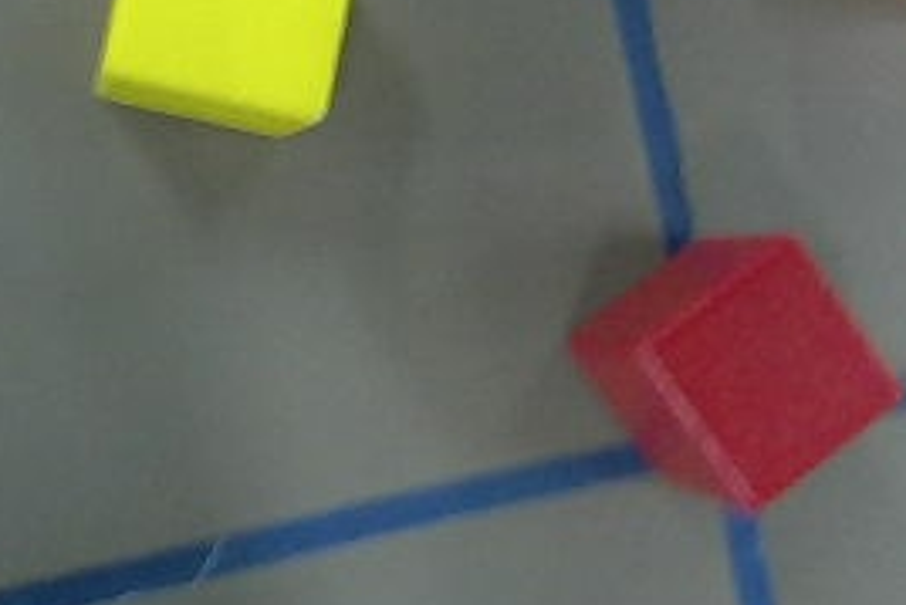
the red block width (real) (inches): 2.4
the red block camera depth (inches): 14.1
